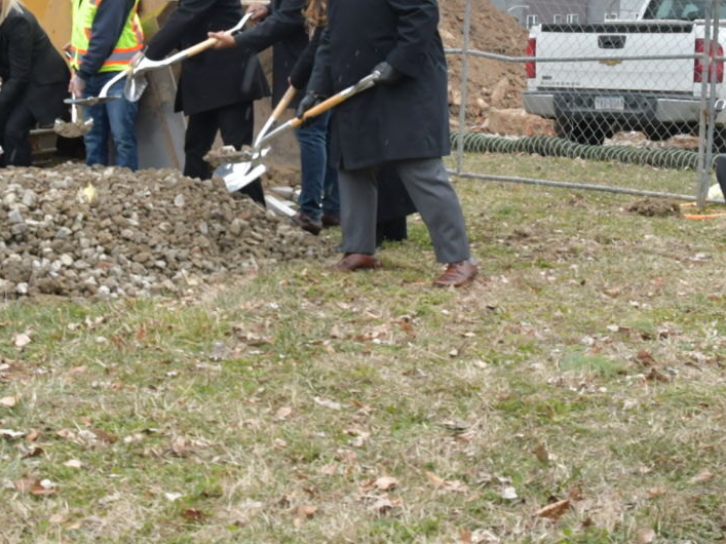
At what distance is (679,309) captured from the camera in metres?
7.27

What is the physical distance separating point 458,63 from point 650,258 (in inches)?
567

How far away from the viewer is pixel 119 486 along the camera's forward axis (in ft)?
14.6

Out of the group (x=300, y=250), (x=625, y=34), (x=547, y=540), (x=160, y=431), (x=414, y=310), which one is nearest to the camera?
(x=547, y=540)

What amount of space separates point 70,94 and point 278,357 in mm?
4358

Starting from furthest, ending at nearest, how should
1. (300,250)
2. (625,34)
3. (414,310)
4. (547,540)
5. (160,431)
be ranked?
(625,34) > (300,250) > (414,310) > (160,431) > (547,540)

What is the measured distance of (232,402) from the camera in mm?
5341

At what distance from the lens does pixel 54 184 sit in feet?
25.9

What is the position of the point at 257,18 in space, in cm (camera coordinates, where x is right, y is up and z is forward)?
(-72, 172, 953)

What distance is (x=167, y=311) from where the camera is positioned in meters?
6.65

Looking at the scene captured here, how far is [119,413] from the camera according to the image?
5.14 metres

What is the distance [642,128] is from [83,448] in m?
9.79

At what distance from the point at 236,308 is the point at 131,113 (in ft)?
9.66

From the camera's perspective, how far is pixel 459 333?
256 inches

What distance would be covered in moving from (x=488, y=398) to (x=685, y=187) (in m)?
7.54

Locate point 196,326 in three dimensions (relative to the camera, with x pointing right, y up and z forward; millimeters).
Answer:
(-752, -247, 6373)

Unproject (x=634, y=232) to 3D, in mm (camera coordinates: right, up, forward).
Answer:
(1830, 275, 9757)

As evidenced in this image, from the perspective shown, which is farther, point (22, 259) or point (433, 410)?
point (22, 259)

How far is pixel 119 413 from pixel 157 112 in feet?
16.6

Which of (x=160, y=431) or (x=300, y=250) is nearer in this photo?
(x=160, y=431)

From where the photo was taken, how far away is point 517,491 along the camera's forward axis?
4542 mm

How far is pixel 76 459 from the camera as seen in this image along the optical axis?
4645mm
